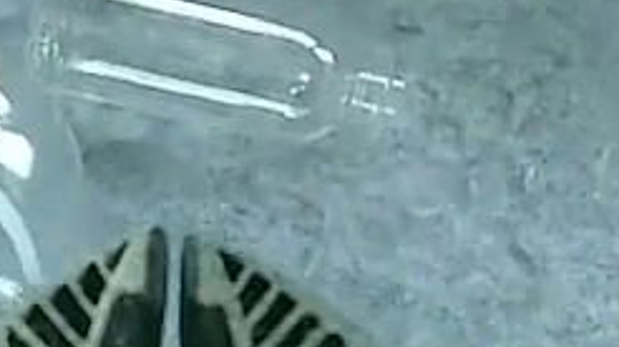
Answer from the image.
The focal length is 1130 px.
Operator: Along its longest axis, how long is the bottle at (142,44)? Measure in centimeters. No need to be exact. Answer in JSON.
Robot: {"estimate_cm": 12}
